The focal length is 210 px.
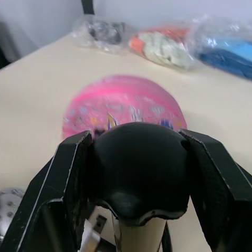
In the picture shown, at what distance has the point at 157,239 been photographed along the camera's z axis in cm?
10.0

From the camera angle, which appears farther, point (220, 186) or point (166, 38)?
point (166, 38)

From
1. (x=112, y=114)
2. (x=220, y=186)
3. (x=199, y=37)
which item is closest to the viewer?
(x=220, y=186)

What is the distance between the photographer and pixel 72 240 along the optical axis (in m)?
0.06

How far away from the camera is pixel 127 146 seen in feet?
0.26

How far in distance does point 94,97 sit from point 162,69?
1.185ft

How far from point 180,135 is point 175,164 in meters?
0.02

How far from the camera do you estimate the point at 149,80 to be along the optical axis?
0.911 feet

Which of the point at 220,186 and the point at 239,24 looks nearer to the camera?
the point at 220,186

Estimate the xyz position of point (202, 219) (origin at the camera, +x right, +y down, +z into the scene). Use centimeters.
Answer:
(2.7, 3.3, 7.5)

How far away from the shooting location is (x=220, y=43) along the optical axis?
0.54m

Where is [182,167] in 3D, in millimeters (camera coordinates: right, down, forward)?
(20, 15, 75)

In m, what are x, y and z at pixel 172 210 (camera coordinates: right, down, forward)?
(0.015, 0.028, 0.068)

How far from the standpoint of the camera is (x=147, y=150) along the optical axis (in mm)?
76

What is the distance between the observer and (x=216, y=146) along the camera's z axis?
0.07 m

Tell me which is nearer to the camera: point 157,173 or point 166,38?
point 157,173

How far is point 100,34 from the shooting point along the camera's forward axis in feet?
2.28

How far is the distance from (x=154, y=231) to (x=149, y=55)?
564 mm

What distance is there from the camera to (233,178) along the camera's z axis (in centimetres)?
6.2

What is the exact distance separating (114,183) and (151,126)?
3.1cm

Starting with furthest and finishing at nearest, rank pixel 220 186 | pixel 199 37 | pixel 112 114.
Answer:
1. pixel 199 37
2. pixel 112 114
3. pixel 220 186

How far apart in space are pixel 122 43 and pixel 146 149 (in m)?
0.66

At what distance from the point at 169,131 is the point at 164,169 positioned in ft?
0.07
